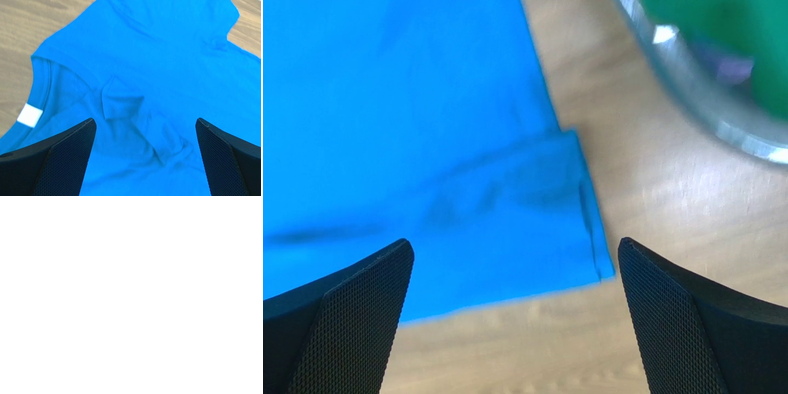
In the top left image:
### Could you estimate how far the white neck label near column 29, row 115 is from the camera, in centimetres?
Approx. 24 centimetres

